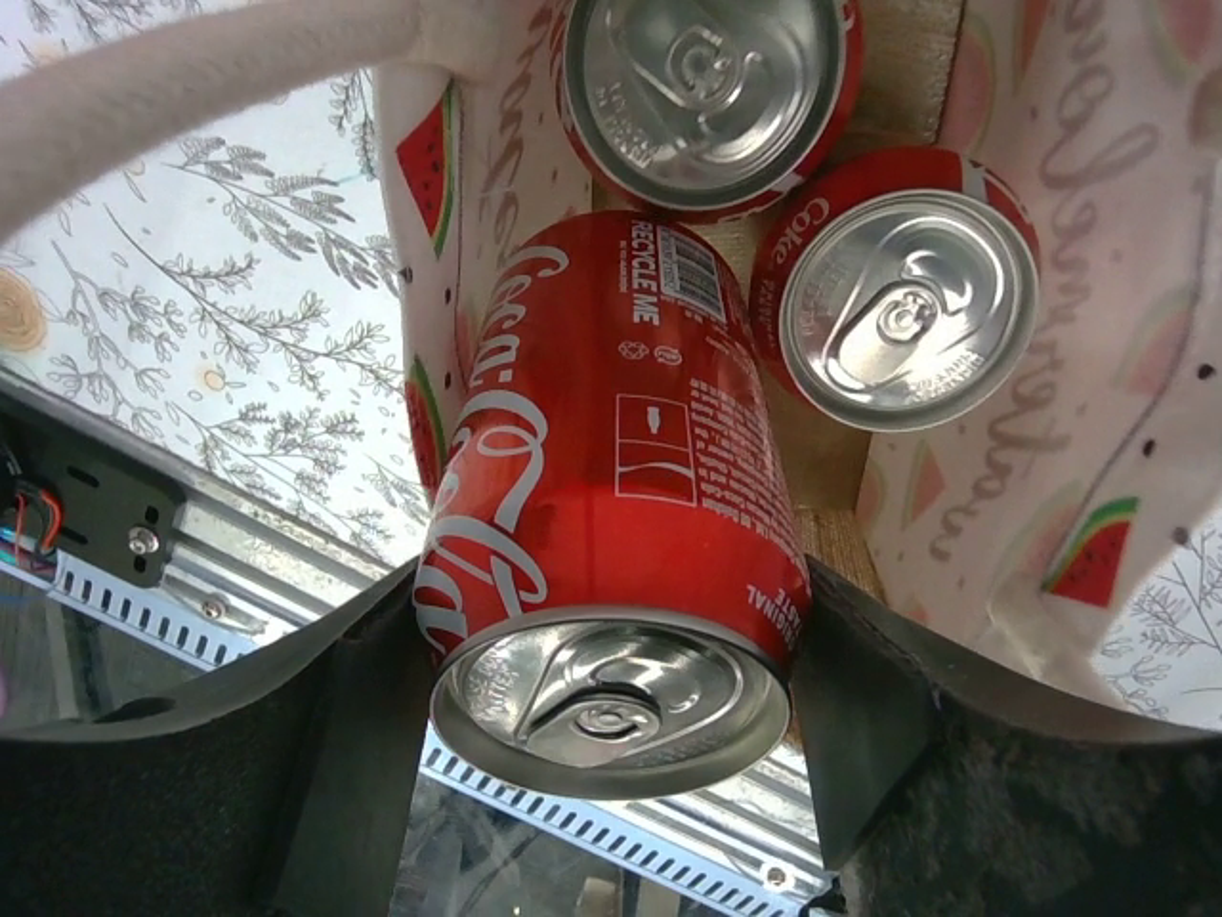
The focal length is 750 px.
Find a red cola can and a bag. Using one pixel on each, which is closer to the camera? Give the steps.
Red cola can: pixel (613, 593), depth ≈ 9.9 cm
Bag: pixel (1016, 520), depth ≈ 19.8 cm
Comparison: 9.9 < 19.8
Answer: red cola can
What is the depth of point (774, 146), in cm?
14.8
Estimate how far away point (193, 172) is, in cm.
28.4
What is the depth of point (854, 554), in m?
0.275
